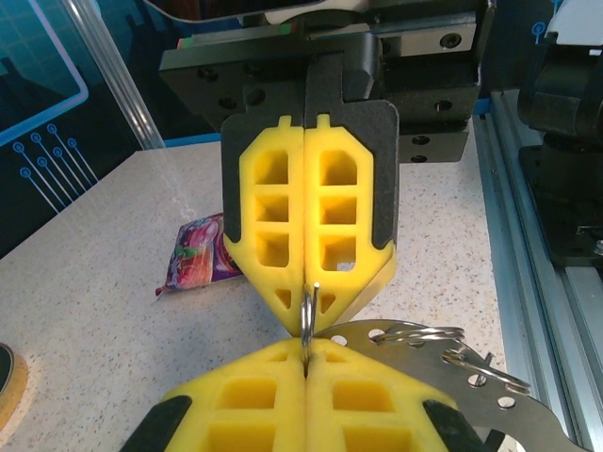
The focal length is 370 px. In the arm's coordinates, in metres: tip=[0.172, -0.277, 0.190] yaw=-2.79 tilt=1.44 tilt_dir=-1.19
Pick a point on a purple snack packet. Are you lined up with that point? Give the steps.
Purple snack packet: at (198, 253)
Spot straight below the gripper: below the image
Offset right in the image ≈ -0.156 m
Offset up in the image ≈ 0.253 m
Image right, in the arm's axes = (cos(yaw), sin(yaw)) = (cos(-2.79), sin(-2.79)) = (-0.939, -0.344)
Image up, in the arm's axes = (-sin(yaw), cos(yaw)) = (0.344, -0.939)
Move = offset right × image right + offset up × image up = -0.156 × (-0.939, -0.344) + 0.253 × (0.344, -0.939) = (0.234, -0.184) m
New position = tip + move = (0.172, -0.277) + (0.234, -0.184) = (0.406, -0.461) m
Distance to move = √(0.234² + (-0.184)²) = 0.298 m
Lined up (within 0.02 m)? 0.298 ≥ 0.02, so no
